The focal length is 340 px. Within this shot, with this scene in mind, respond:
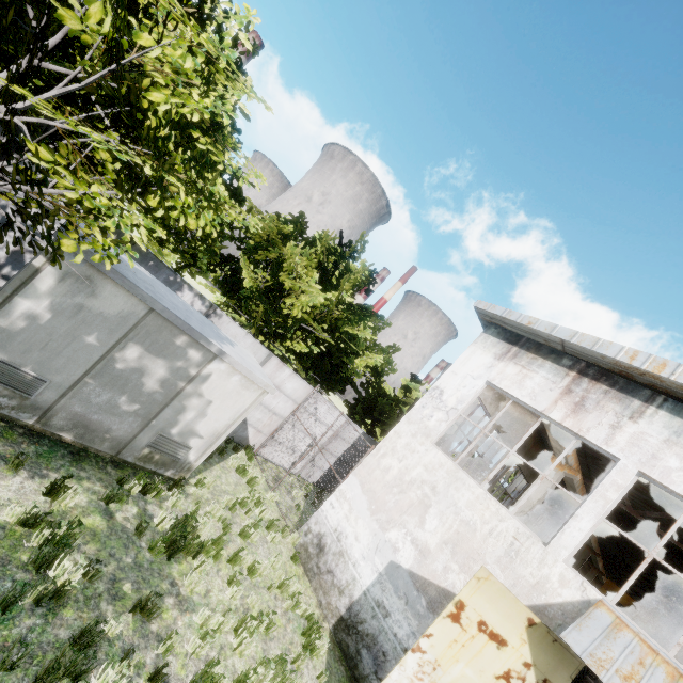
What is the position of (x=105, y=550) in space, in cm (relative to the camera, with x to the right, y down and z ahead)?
(-406, 358, 587)

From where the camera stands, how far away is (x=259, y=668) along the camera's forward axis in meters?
6.00

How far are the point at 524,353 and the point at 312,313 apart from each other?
8208 mm

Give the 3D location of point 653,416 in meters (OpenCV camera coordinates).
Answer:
(7.26, 1.75, 7.95)

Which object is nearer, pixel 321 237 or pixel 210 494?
pixel 210 494

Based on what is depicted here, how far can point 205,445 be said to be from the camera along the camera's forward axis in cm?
883

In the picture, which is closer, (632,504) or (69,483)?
(69,483)

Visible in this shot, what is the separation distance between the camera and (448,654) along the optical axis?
19.8 feet

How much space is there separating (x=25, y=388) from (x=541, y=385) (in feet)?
39.5

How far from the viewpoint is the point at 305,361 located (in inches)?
582

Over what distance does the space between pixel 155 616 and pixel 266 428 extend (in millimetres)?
8884

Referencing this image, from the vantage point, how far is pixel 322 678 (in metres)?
7.20

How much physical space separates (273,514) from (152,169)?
10948mm

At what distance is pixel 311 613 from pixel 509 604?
5.23 m

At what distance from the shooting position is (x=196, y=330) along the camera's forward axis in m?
7.44

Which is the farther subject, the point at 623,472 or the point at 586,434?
the point at 586,434

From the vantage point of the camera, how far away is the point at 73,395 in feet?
22.3

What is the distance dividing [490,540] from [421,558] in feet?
5.98

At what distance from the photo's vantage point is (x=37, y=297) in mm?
5914

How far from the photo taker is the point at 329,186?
79.4 m

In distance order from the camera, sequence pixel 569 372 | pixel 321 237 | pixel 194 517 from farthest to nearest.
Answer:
pixel 321 237 → pixel 569 372 → pixel 194 517

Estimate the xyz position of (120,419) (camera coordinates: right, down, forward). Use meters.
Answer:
(-4.84, 1.72, 7.47)

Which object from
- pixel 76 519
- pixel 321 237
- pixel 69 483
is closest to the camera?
pixel 76 519
